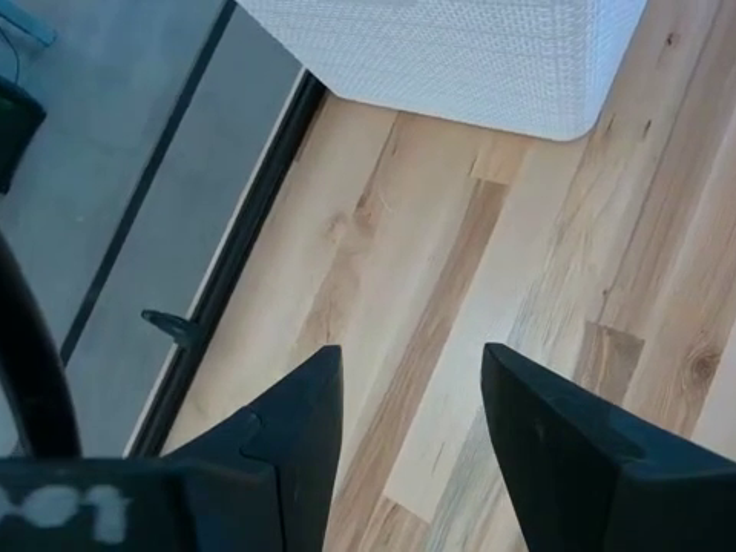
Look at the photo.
Please determine whether the surface at x=597, y=195 is closer to the camera than the surface at x=120, y=72. (Y/N) -> Y.
I want the one farther from the camera, the tub near x=460, y=62 or the surface at x=190, y=112. -> The surface at x=190, y=112.
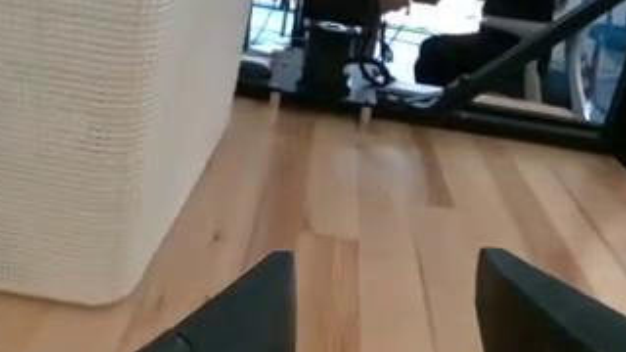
Please determine whether the surface at x=202, y=235 is closer to the camera than the surface at x=574, y=329. (Y/N) -> N.
I want the one farther from the camera, the surface at x=394, y=32 or the surface at x=59, y=81. -> The surface at x=394, y=32.
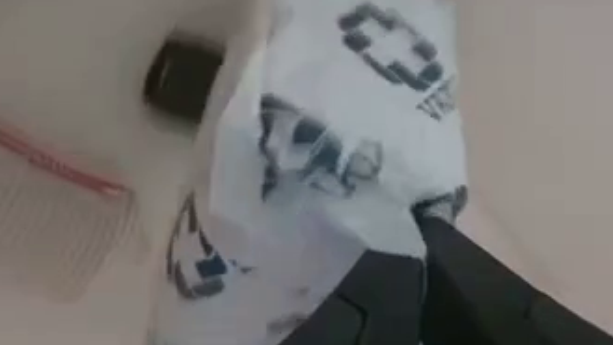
Please determine whether the red strip near x=4, y=193 is closer to the camera than the surface at x=461, y=291. (Y/N) -> N.
